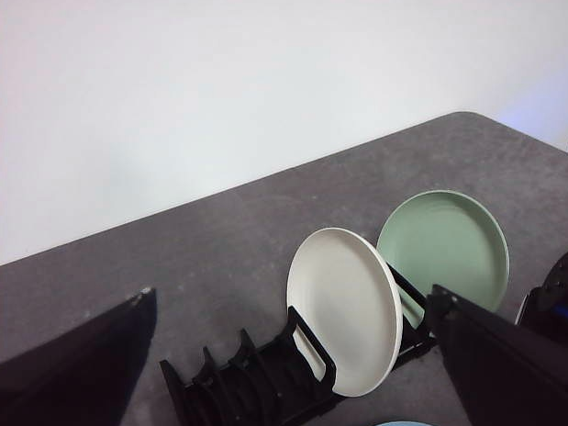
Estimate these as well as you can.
| point (x=302, y=384) compared to point (x=119, y=246), nearer | point (x=302, y=384) |
| more distant: point (x=390, y=248) or point (x=247, y=154) | point (x=247, y=154) |
| real distance point (x=390, y=248) to point (x=247, y=154) | 41.4 cm |
| direct distance point (x=119, y=246)–point (x=302, y=384) | 44.9 cm |
| depth of point (x=340, y=9) | 81.8 cm |
| deeper object, point (x=444, y=77) vs point (x=141, y=164) | point (x=444, y=77) |
| direct distance point (x=340, y=9)–point (x=141, y=164) | 48.9 cm |
